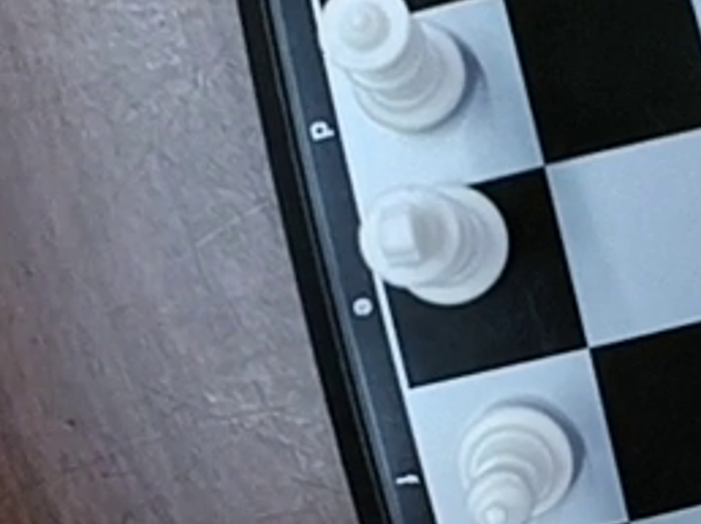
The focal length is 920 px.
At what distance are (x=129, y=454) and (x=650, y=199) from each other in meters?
0.12

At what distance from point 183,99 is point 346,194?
0.05m

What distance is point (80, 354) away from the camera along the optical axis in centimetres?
19.1

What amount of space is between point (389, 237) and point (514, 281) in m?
0.05

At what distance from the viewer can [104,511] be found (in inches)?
7.50

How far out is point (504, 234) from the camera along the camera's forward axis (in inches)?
5.92

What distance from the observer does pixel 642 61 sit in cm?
14.7

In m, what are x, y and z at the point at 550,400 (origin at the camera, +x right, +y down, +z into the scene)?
(0.033, 0.023, 0.152)

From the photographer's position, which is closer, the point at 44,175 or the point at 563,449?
the point at 563,449

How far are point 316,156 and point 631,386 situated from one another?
6.7 centimetres

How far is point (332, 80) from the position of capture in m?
0.16

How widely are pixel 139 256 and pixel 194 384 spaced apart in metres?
0.03

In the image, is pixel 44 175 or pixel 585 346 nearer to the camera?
pixel 585 346

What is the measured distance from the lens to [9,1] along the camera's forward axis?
0.638ft

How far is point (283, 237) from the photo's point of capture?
7.07 inches

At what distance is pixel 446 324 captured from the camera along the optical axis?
0.15 metres

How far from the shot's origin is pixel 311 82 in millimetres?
161

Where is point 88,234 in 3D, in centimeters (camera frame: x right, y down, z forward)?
(-5.5, -0.6, 19.0)

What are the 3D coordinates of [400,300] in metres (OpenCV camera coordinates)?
(0.009, 0.006, 0.157)

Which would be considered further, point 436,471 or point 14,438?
point 14,438
